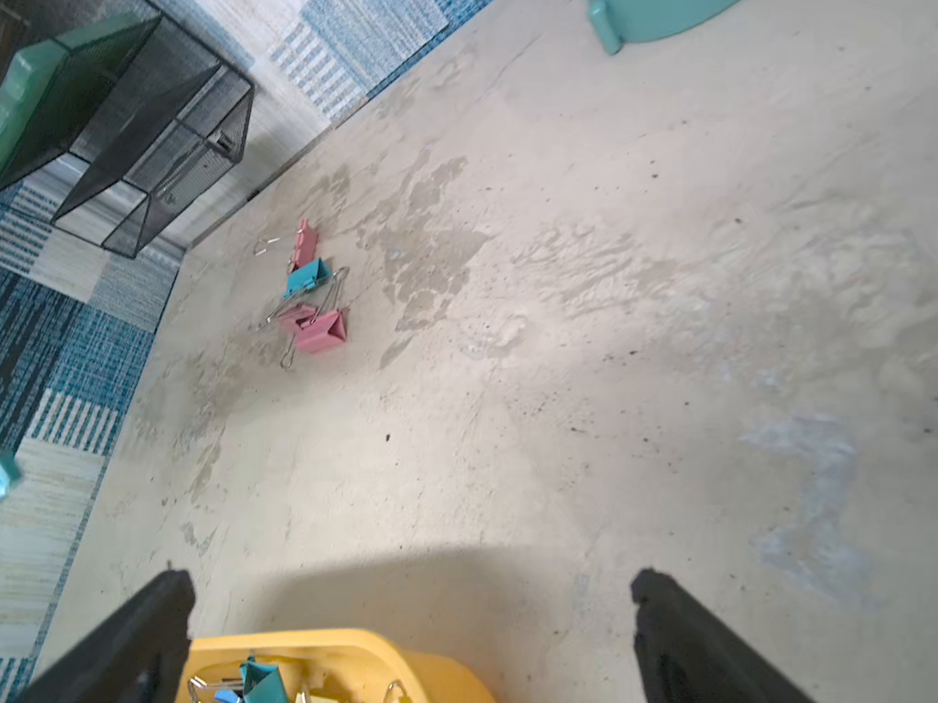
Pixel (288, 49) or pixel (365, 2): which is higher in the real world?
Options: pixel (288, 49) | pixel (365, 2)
pixel (288, 49)
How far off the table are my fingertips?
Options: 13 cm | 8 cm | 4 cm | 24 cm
13 cm
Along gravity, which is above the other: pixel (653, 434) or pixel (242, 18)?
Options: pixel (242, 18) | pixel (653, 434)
pixel (242, 18)
